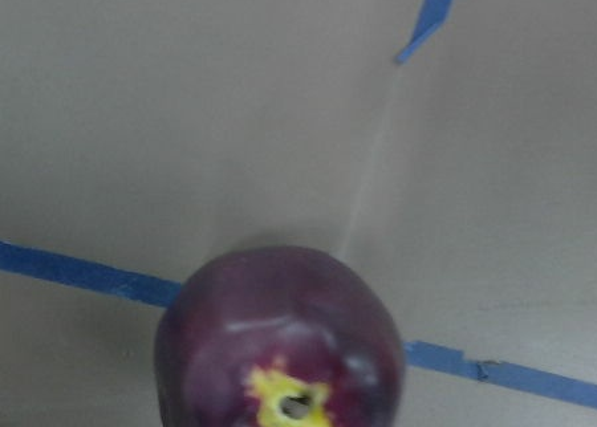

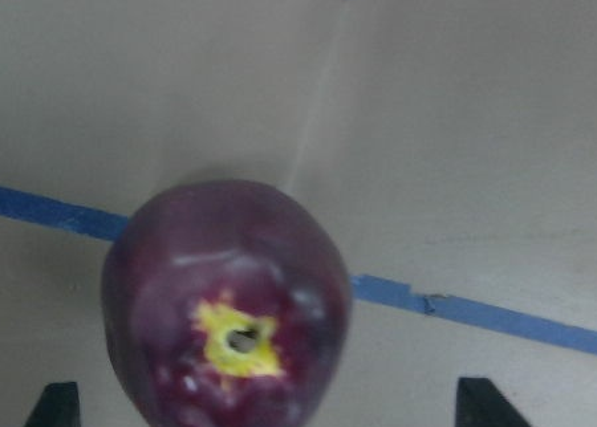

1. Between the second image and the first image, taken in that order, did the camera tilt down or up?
up
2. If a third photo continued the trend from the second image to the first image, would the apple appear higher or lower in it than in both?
lower
